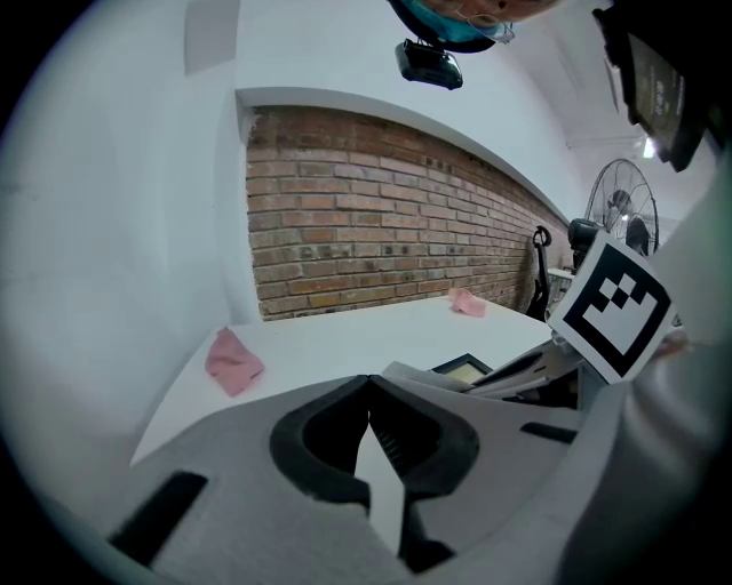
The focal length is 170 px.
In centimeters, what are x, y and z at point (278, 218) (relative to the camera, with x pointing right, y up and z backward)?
(-29.4, 24.5, -50.7)

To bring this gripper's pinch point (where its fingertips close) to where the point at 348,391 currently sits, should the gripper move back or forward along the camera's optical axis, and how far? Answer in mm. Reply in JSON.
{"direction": "back", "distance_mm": 25}

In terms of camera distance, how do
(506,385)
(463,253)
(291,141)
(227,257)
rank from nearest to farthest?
(506,385) < (227,257) < (291,141) < (463,253)

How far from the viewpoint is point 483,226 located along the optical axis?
882mm

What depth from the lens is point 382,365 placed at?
0.253 metres

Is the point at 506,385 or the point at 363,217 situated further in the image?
the point at 363,217

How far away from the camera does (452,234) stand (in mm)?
799

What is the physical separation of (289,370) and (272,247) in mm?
443

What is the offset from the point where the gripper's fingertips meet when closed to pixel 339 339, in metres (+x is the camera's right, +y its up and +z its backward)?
(-0.062, -0.037, -0.211)

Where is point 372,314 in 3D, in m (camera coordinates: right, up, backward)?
(0.012, -0.056, -0.431)

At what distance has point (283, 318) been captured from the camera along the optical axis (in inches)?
23.36

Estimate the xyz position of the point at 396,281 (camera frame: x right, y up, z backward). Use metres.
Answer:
(0.124, 0.048, -0.738)

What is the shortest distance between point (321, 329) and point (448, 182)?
87.5 centimetres

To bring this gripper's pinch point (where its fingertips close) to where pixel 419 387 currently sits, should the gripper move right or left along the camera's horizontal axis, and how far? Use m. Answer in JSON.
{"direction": "right", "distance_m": 0.021}

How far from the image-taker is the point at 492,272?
101.6cm

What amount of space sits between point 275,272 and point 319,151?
455 mm

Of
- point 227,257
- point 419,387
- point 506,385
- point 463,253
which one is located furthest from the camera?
point 463,253

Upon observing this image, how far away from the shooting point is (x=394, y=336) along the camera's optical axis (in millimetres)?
332

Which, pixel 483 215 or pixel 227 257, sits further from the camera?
pixel 483 215

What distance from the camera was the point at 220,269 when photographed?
32.3 centimetres

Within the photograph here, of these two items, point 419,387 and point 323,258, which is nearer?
point 419,387

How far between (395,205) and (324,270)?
1.266 feet

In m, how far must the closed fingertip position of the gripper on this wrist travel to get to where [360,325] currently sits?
0.272

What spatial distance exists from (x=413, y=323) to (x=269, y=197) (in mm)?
582

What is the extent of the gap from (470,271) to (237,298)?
42.98 inches

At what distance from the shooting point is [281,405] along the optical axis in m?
0.068

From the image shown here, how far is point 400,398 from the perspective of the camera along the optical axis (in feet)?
0.247
